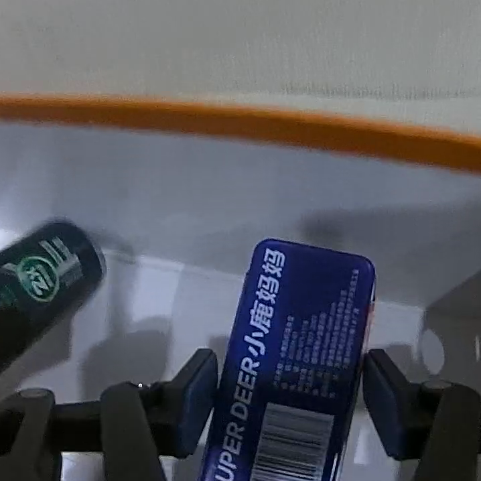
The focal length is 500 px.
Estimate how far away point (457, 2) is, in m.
0.29
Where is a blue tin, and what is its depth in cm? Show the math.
Position in the image: (301, 354)
Opposite edges: (224, 359), (358, 387)
Apparent size = sqrt((358 - 224)^2 + (387 - 359)^2) = 137 px
Actual size: about 3.6 cm
Depth = focal length * actual size / apparent size = 500 * 3.6 / 137 = 13.1 cm
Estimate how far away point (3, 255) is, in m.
0.20
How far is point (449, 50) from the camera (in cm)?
31.6
